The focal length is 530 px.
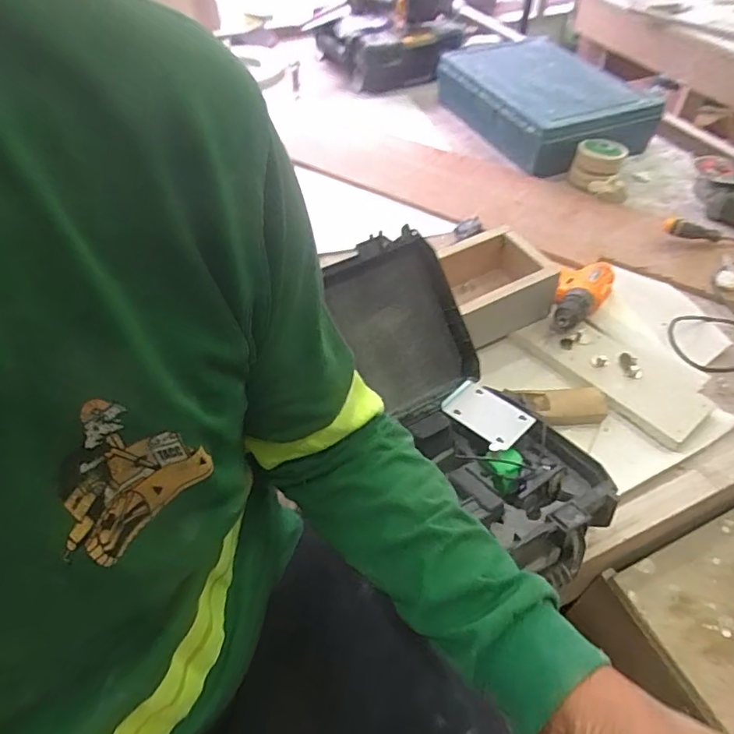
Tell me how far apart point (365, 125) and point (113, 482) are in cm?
128.1

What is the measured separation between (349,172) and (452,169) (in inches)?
9.02

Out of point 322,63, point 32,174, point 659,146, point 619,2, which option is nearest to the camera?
point 32,174

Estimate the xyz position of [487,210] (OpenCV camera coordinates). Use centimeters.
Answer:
(23.5, -30.5, 104.2)

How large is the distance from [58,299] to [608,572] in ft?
2.273

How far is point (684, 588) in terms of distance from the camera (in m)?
0.641

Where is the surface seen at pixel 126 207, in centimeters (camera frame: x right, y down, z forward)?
(-8.2, -5.4, 18.2)

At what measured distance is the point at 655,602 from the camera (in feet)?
2.071

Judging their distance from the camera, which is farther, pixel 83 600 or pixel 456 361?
pixel 456 361

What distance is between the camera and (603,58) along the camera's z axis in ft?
4.746

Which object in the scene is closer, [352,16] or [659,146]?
[659,146]

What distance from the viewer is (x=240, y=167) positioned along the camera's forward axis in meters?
0.203

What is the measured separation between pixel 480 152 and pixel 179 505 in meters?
1.195

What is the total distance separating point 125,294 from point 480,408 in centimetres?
53.2

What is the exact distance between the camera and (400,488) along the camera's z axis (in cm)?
36.7

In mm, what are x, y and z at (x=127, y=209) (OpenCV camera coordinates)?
(-82, -54, 182)

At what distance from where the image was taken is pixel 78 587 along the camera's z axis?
8.64 inches

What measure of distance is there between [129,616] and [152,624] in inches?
0.76

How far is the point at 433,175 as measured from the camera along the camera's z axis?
3.719ft

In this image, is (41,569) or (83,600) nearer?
(41,569)

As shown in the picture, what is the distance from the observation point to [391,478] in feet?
1.224

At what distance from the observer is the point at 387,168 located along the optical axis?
3.892 ft

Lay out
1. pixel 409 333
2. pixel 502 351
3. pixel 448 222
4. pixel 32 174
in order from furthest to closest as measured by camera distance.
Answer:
pixel 448 222 > pixel 502 351 > pixel 409 333 > pixel 32 174
